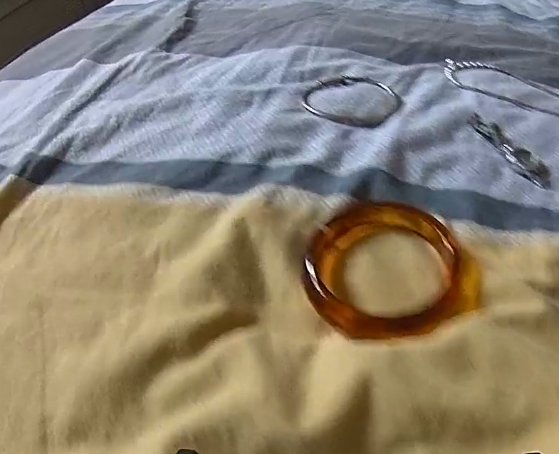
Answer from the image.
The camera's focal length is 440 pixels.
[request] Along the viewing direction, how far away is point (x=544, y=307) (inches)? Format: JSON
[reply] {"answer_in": 6.6}
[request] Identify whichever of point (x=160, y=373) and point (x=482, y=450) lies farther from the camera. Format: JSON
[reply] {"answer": "point (x=160, y=373)"}
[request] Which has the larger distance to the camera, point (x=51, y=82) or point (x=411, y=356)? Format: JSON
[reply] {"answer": "point (x=51, y=82)"}
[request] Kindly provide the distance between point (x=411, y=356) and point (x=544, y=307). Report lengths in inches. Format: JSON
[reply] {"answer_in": 2.7}
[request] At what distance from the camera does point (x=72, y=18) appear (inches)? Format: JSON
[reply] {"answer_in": 49.8}
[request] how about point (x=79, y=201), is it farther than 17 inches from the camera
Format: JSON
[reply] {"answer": false}
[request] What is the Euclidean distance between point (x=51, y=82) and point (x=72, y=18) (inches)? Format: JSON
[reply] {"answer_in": 43.5}
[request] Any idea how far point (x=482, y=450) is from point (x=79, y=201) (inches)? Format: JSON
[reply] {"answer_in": 10.4}
